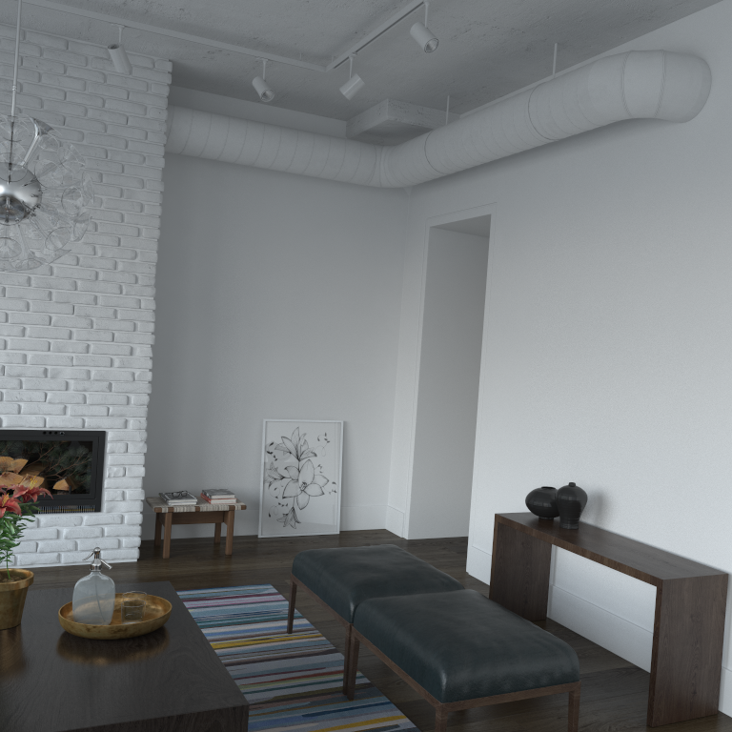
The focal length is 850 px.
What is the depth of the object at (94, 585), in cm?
309.5
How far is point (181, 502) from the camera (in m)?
5.772
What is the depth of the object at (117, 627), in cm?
310.3
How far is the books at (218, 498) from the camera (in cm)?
592.3
